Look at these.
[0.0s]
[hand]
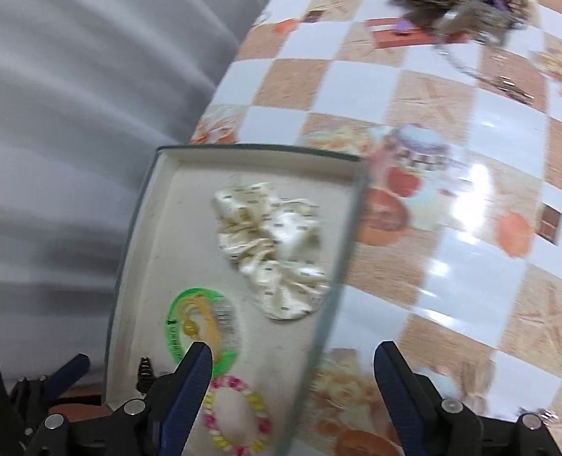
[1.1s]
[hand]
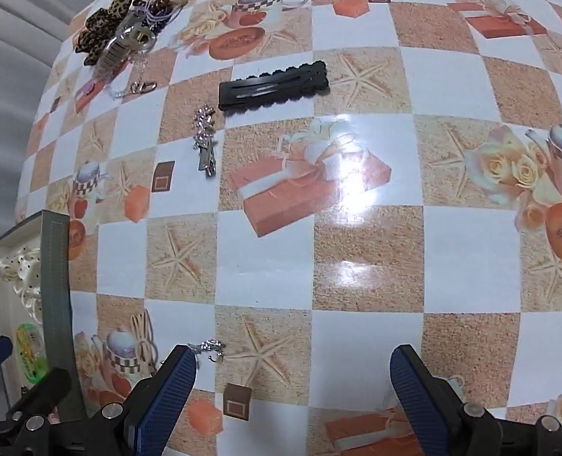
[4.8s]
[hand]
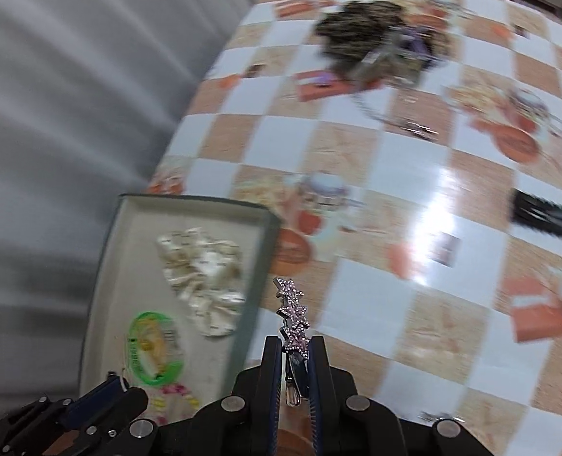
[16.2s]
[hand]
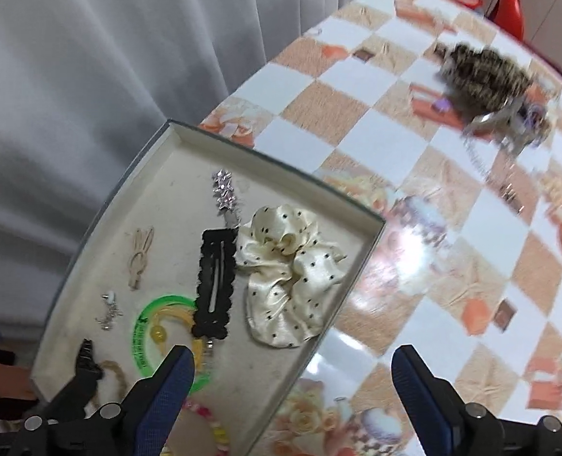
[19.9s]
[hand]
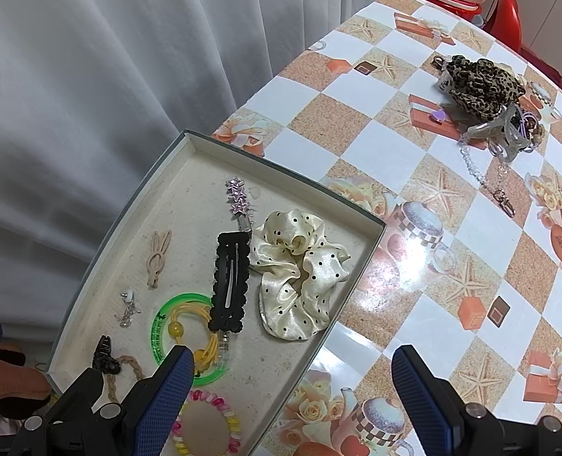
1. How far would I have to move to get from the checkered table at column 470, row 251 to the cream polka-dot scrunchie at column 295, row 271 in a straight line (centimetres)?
16.6
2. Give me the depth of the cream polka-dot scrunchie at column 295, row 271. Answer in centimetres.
21.8
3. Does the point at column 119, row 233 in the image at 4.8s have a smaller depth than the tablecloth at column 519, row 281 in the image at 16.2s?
No.
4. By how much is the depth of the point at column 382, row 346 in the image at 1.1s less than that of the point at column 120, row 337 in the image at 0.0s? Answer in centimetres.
11.7
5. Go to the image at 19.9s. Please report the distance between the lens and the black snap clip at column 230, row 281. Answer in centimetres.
22.8
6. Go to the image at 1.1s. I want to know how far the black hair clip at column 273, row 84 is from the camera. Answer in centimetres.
20.1
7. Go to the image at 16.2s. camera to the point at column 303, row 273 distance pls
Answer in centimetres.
18.6
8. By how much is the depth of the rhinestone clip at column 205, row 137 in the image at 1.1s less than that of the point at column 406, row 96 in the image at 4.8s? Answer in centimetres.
4.8
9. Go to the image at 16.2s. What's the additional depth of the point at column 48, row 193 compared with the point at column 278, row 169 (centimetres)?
15.2
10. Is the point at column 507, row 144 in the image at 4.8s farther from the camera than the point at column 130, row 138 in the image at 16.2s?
No.
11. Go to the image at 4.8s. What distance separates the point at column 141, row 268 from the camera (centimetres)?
31.8
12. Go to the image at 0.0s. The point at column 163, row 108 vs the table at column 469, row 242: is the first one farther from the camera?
Yes.
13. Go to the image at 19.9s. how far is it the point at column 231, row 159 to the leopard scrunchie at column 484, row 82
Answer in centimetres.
29.1
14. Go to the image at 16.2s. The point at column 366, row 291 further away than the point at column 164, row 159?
No.
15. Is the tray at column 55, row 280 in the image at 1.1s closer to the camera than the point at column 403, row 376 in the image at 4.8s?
No.
